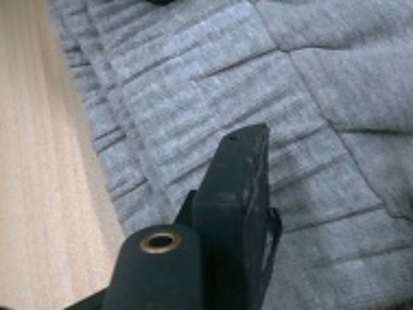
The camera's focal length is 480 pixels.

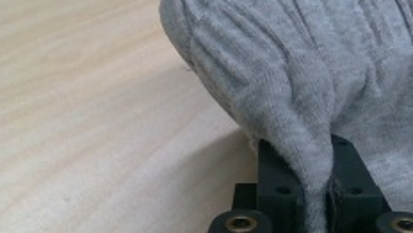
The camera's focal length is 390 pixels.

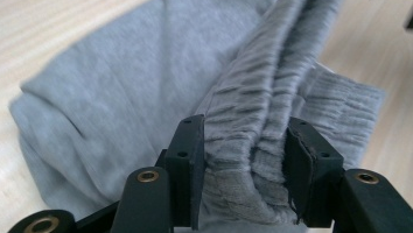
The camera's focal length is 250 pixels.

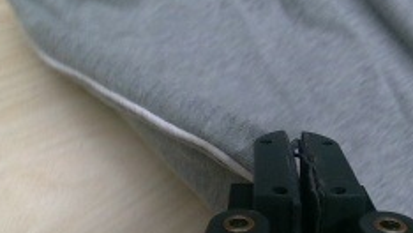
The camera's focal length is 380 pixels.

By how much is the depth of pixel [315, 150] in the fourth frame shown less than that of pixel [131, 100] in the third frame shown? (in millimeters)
59 mm
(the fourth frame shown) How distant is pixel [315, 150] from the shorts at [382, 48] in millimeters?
141 mm
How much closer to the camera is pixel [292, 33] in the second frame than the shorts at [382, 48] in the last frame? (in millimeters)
111 mm
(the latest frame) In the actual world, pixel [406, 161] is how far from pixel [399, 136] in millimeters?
13 mm
